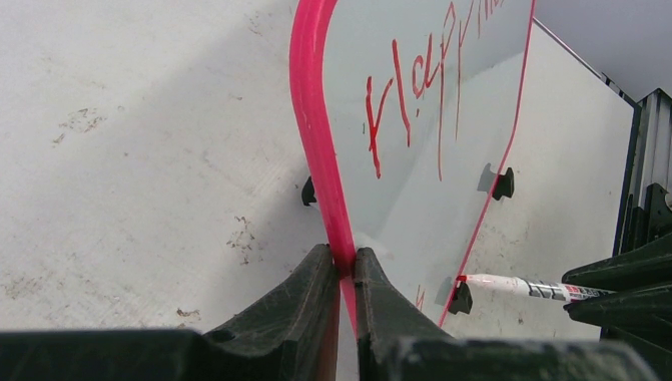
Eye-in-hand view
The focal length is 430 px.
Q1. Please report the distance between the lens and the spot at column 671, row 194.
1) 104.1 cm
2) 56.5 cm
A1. 2) 56.5 cm

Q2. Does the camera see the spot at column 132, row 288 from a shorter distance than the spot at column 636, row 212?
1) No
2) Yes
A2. 2) Yes

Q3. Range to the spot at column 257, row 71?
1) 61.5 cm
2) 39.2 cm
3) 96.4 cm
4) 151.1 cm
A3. 2) 39.2 cm

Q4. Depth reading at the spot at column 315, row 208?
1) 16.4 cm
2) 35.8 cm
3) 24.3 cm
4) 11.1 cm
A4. 2) 35.8 cm

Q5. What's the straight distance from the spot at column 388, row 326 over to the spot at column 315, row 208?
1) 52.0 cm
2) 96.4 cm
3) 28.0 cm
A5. 3) 28.0 cm

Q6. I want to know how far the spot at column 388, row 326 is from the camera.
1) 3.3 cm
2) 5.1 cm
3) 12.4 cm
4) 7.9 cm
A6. 4) 7.9 cm

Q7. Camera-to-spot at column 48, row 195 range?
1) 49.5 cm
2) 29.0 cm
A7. 2) 29.0 cm

